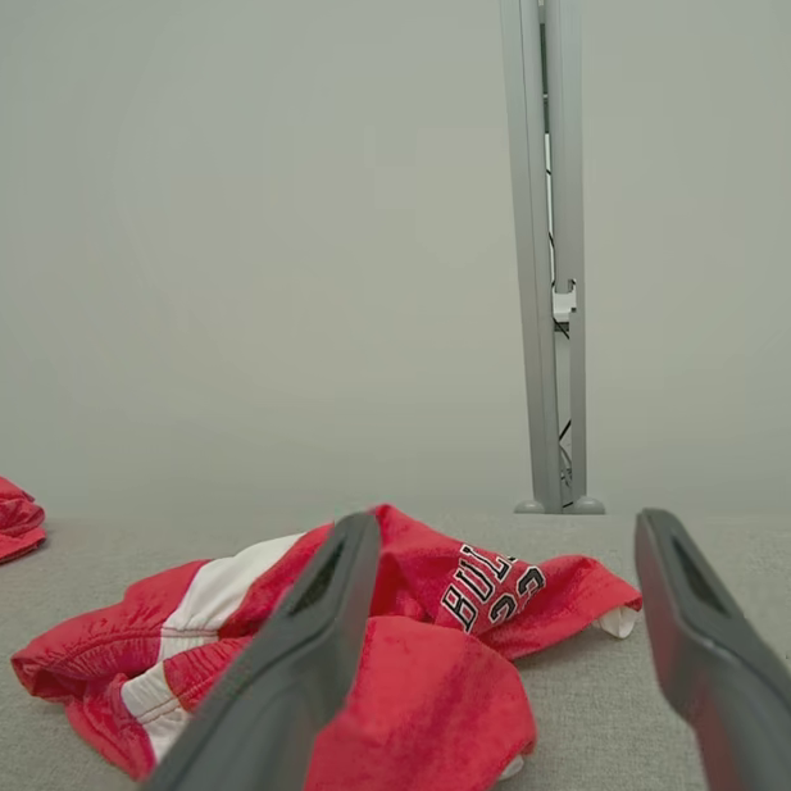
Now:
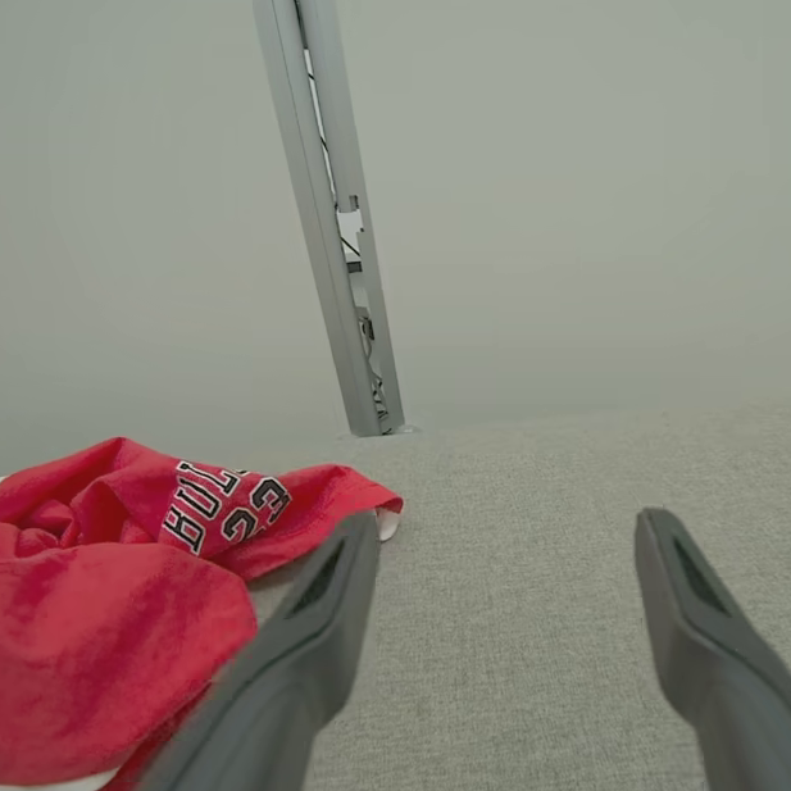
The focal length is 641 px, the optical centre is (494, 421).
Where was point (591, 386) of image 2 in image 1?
[787, 480]
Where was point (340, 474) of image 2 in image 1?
[587, 566]
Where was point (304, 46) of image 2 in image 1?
[546, 136]
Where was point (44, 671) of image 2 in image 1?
[373, 748]
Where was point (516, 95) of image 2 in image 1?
[739, 187]
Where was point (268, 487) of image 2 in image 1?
[532, 576]
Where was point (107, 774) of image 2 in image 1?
out of view
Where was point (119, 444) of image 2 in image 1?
[386, 511]
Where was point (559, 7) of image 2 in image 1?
out of view
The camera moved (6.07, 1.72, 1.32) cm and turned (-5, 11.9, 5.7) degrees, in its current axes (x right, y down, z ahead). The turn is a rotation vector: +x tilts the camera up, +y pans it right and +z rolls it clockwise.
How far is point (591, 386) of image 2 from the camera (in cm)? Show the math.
Match in image 1: (787, 480)
Lens distortion: small
With the camera's turn undone = (787, 480) rotated by (5, -11.9, -5.7) degrees = (639, 401)
Disparity in x = 639 − 591 = 48 px
Pixels from centre = 639 − 494 = 145 px
Depth = (focal length × move right − pixels from centre × move ahead) ÷ disparity = (641 × 6.07 − 145 × 1.32) ÷ 48 = (3890.87 − 191.4) ÷ 48 = 3699.47 ÷ 48 = 77.1 cm
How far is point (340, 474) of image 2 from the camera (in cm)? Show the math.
Match in image 1: (587, 566)
Lens distortion: small
With the camera's turn undone = (587, 566) rotated by (5, -11.9, -5.7) degrees = (464, 504)
Disparity in x = 464 − 340 = 124 px
Pixels from centre = 464 − 494 = -30 px
Depth = (focal length × move right − pixels from centre × move ahead) ÷ disparity = (641 × 6.07 − (-30) × 1.32) ÷ 124 = (3890.87 − (-39.6)) ÷ 124 = 3930.47 ÷ 124 = 31.7 cm
